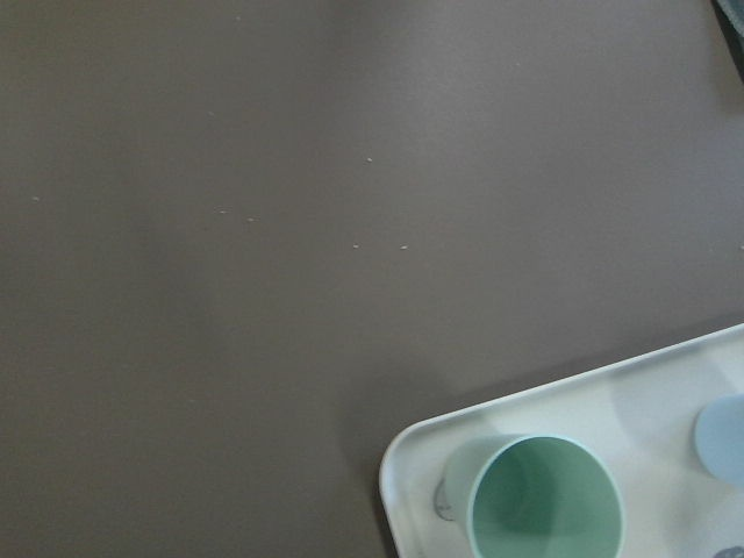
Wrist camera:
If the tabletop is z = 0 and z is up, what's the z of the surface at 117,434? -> 0.0in.
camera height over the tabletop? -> 13.0in.
